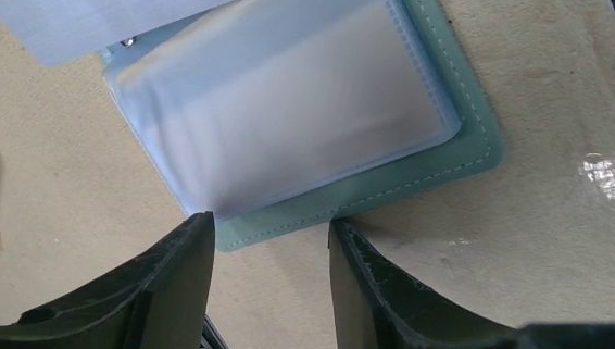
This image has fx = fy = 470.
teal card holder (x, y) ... (471, 145)
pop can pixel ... No pop can in view
